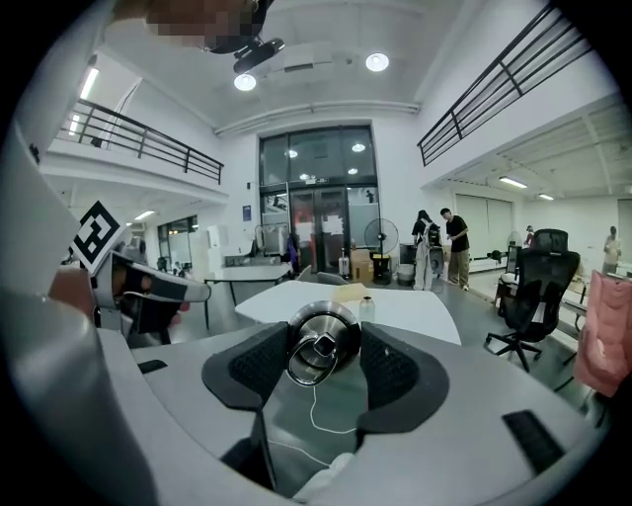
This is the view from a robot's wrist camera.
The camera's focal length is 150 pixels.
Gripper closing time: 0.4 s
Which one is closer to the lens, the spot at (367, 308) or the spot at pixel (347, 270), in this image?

spot at (367, 308)

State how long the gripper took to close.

The gripper took 0.4 s to close.

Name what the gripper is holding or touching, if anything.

A round, shiny metallic object

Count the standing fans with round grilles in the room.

There is one standing fan.

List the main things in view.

White tables, office chairs, a standing fan, glass doors, railings, ceiling lights, people, a bottle, a round metallic object

